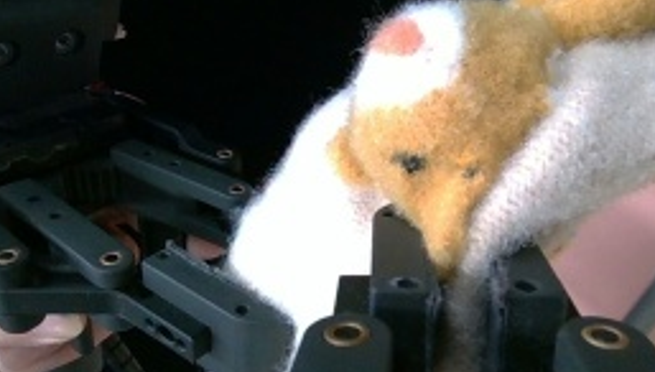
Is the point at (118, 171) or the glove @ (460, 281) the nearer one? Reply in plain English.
Of the point at (118, 171) and the glove @ (460, 281), the one in front from the camera's view is the glove @ (460, 281).
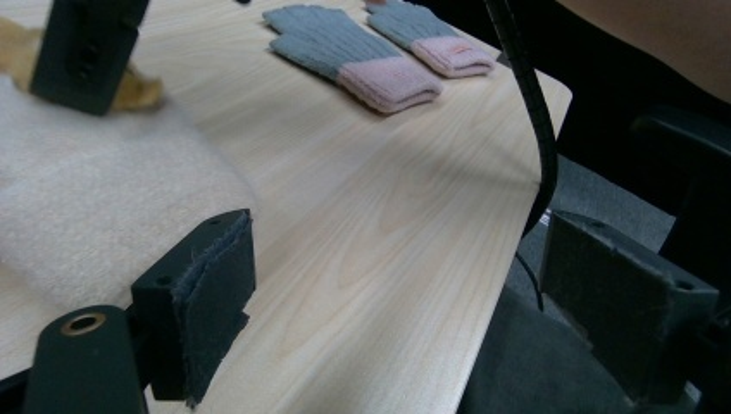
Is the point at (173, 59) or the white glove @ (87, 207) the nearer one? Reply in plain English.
Of the point at (173, 59) and the white glove @ (87, 207), the one in front from the camera's view is the white glove @ (87, 207).
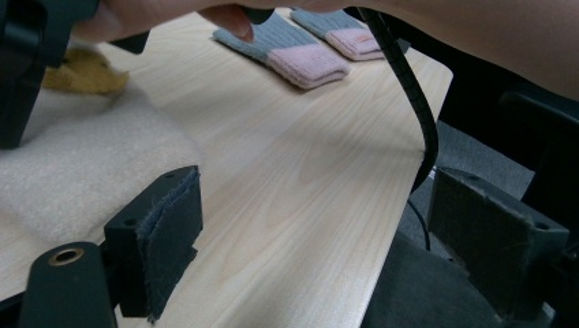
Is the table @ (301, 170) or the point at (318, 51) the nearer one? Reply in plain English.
Of the table @ (301, 170) and the point at (318, 51), the one in front from the camera's view is the table @ (301, 170).
